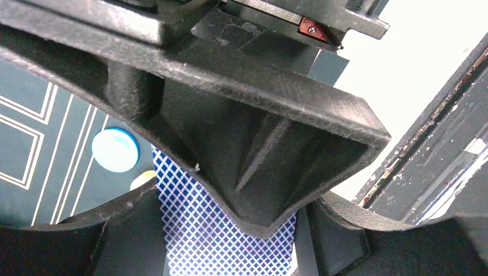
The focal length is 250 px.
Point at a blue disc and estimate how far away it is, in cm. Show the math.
Pixel: (114, 144)
Edge pixels: (95, 136), (136, 163)
Span in pixels = sqrt((136 - 95)**2 + (163 - 136)**2) = 49 px
Physical span ~ 5.2 cm
Distance = focal length * physical span / span in pixels = 250 * 5.2 / 49 = 26.5 cm
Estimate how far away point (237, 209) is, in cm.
8.2
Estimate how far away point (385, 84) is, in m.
0.247
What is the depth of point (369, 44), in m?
0.234
